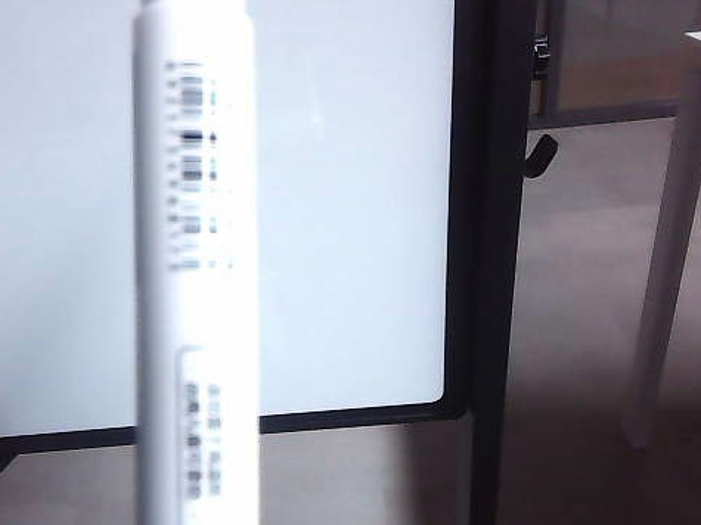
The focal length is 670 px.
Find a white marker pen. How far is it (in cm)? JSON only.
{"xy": [197, 223], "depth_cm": 7.5}
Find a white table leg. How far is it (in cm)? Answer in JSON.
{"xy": [698, 102], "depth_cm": 103.0}
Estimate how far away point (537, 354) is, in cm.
166.3
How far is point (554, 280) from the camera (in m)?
1.949
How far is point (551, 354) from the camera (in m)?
1.657
